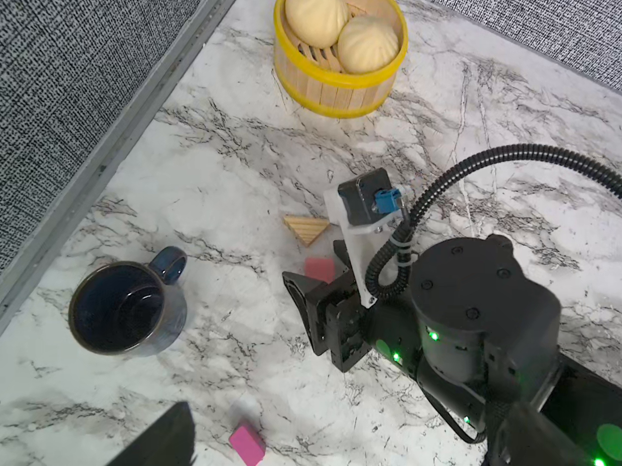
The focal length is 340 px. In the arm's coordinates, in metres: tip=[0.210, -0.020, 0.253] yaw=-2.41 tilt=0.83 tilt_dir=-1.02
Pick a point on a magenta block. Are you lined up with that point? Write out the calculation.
Magenta block: at (246, 443)
Spot straight below the gripper: (293, 378)
Error right in the image ≈ -0.039 m
Error up in the image ≈ -0.046 m
Image right, in the arm's axes = (cos(yaw), sin(yaw)) = (cos(-2.41), sin(-2.41)) = (-0.744, -0.668)
Image up, in the arm's axes = (-sin(yaw), cos(yaw)) = (0.668, -0.744)
Move = error right × image right + error up × image up = -0.039 × (-0.744, -0.668) + (-0.046) × (0.668, -0.744) = (-0.002, 0.060) m
New position = tip + move = (0.210, -0.020) + (-0.002, 0.060) = (0.208, 0.040) m
Length of the move = √((-0.002)² + 0.060²) = 0.060 m
Lined up (within 0.02 m)? 0.060 ≥ 0.02, so no
